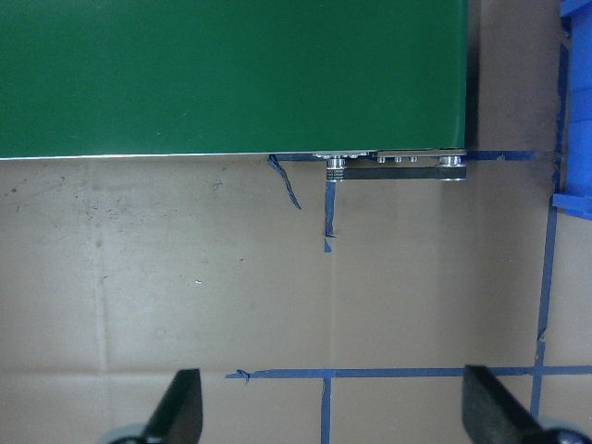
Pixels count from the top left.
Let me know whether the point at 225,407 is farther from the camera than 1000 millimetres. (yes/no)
No
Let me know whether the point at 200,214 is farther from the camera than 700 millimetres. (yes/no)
No
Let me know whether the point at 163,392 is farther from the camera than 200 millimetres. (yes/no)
Yes
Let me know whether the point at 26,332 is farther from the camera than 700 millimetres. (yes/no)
No
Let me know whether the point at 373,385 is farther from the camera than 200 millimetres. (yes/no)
Yes
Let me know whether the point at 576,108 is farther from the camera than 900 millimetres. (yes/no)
No
